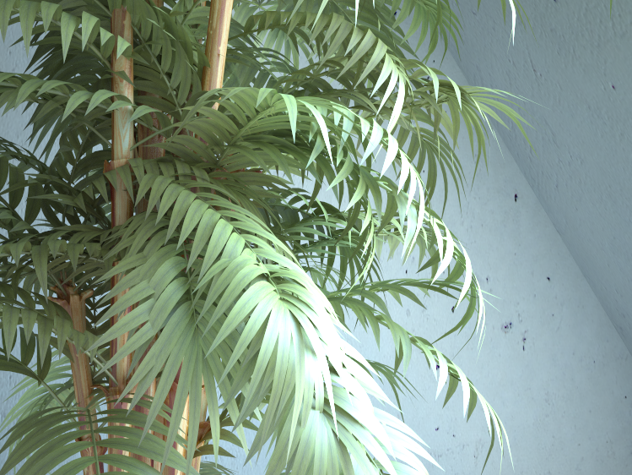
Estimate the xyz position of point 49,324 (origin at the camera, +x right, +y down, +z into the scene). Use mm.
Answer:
(-246, 81, 697)

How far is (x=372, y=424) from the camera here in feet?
1.92

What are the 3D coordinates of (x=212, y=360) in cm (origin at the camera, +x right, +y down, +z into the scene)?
(-8, 10, 60)

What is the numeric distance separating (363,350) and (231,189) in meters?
1.31

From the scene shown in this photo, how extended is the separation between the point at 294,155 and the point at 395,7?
407 mm

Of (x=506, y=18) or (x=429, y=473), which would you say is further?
(x=429, y=473)

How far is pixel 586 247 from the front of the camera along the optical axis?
208 centimetres

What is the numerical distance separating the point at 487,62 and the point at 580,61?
0.36 meters

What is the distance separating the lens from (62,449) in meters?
0.67

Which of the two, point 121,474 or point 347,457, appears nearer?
point 347,457

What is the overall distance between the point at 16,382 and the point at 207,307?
56.2 inches

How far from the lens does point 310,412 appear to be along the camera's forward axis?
0.58 metres

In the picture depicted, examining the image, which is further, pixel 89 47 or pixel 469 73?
pixel 469 73

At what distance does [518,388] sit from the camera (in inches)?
83.8

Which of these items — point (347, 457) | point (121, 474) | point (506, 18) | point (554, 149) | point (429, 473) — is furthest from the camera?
point (429, 473)

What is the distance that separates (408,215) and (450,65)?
1.43m

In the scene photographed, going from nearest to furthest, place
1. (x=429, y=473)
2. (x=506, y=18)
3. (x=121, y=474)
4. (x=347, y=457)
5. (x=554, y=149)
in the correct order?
(x=347, y=457)
(x=121, y=474)
(x=506, y=18)
(x=554, y=149)
(x=429, y=473)

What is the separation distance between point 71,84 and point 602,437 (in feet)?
6.37

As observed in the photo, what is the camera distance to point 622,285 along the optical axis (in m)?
2.03

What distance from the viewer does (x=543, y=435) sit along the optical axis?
214 centimetres

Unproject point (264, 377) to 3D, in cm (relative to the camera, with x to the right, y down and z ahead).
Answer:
(-4, 11, 59)

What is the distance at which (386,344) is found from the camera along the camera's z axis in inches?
80.4

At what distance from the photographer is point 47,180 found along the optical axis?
833 mm
